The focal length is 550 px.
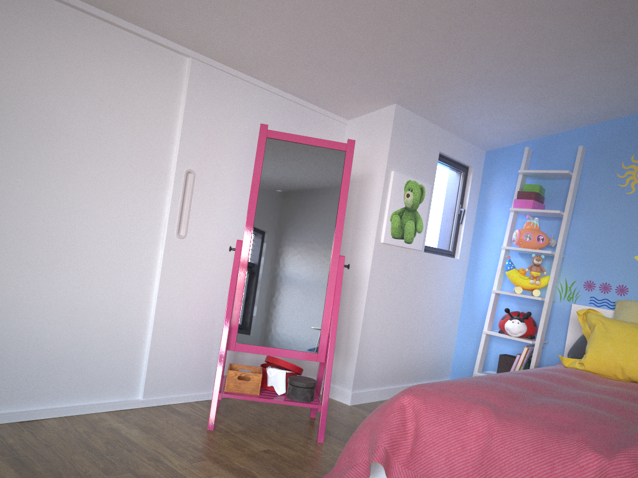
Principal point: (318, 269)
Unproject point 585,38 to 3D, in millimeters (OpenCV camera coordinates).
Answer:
(1269, -1099, 2622)

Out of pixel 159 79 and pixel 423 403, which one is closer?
pixel 423 403

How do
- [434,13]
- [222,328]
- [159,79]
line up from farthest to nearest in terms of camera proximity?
[222,328] → [159,79] → [434,13]

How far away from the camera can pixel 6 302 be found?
223 centimetres

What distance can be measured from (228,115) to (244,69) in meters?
0.25

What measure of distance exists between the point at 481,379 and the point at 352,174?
1.63 m

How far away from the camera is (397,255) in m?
3.53

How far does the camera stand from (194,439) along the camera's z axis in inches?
94.7

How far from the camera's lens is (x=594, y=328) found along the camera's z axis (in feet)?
9.97

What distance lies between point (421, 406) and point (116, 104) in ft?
6.01

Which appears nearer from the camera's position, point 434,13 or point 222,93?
point 434,13

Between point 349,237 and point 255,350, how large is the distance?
1.09m

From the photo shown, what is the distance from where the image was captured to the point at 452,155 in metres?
3.86

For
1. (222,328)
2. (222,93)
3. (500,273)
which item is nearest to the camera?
(222,93)

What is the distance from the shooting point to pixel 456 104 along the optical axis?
334cm

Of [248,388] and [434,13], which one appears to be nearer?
[434,13]

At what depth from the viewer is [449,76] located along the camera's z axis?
2.98 meters

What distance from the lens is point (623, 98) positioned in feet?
10.8

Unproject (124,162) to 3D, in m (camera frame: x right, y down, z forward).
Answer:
(-0.89, -0.49, 2.52)

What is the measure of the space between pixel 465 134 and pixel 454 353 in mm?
1637

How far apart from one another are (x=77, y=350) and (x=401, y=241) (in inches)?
78.2

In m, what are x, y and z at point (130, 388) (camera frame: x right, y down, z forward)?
(-0.92, 0.58, 2.69)

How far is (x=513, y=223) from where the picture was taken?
386cm
